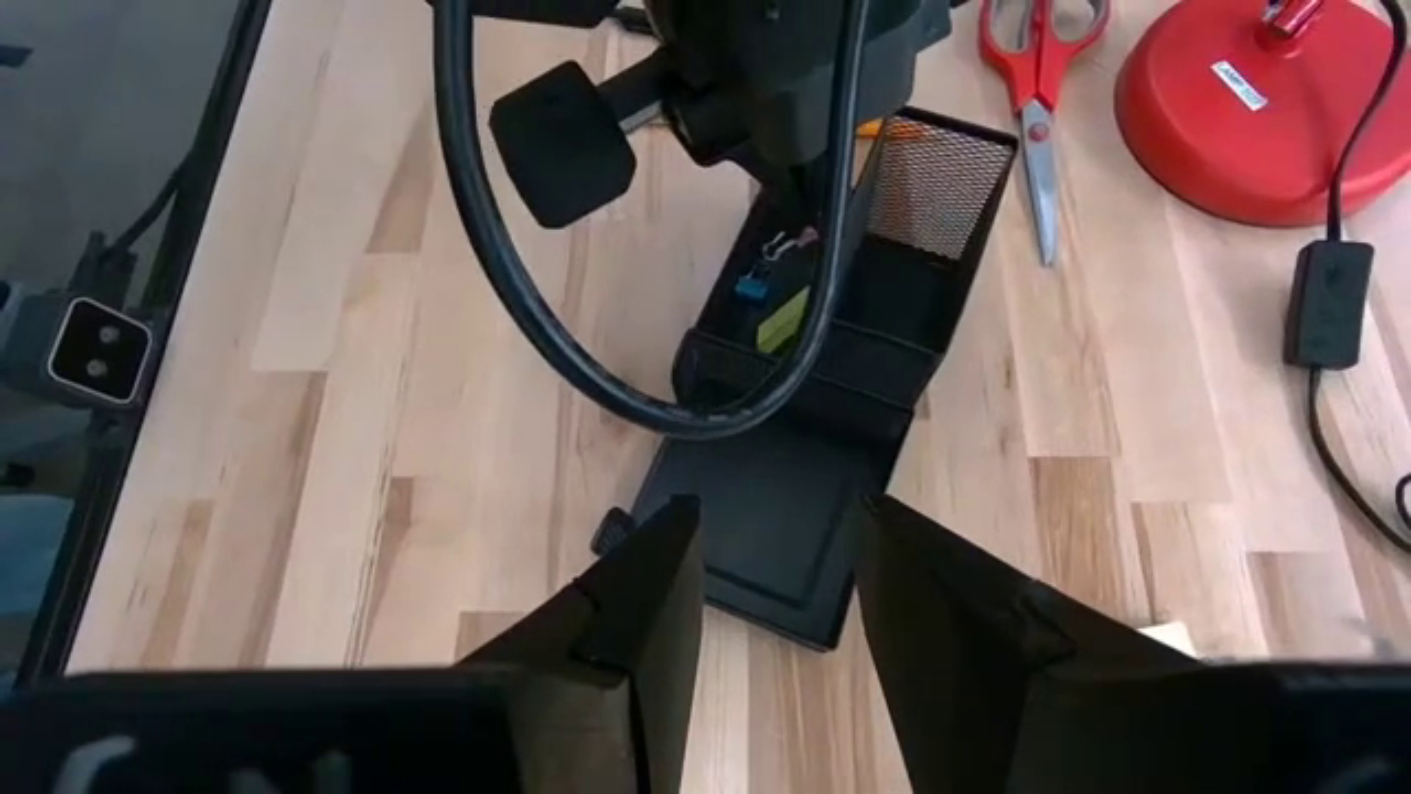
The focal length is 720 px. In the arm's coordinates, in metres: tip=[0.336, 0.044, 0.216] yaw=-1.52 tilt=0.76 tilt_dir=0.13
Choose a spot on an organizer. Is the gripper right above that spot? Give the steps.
Organizer: pixel (781, 481)
Going straight down, the gripper lands at: (781, 635)
Gap right in the image ≈ 0.003 m
Gap up in the image ≈ 0.069 m
Image right, in the arm's axes = (cos(yaw), sin(yaw)) = (cos(-1.52), sin(-1.52)) = (0.051, -0.999)
Image up, in the arm's axes = (-sin(yaw), cos(yaw)) = (0.999, 0.051)
Move = gap right · image right + gap up · image up = 0.003 · (0.051, -0.999) + 0.069 · (0.999, 0.051) = (0.069, 0.001) m
New position = tip + move = (0.336, 0.044) + (0.069, 0.001) = (0.405, 0.045) m
Distance to move = √(0.069² + 0.001²) = 0.069 m
Lined up (within 0.02 m)? 0.069 ≥ 0.02, so no
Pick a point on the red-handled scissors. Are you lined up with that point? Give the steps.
Red-handled scissors: pixel (1037, 36)
Going straight down, the gripper lands at: (781, 635)
Gap right in the image ≈ 0.159 m
Gap up in the image ≈ 0.327 m
Image right, in the arm's axes = (cos(yaw), sin(yaw)) = (cos(-1.52), sin(-1.52)) = (0.051, -0.999)
Image up, in the arm's axes = (-sin(yaw), cos(yaw)) = (0.999, 0.051)
Move = gap right · image right + gap up · image up = 0.159 · (0.051, -0.999) + 0.327 · (0.999, 0.051) = (0.335, -0.142) m
New position = tip + move = (0.336, 0.044) + (0.335, -0.142) = (0.671, -0.098) m
Distance to move = √(0.335² + (-0.142)²) = 0.364 m
Lined up (within 0.02 m)? 0.364 ≥ 0.02, so no
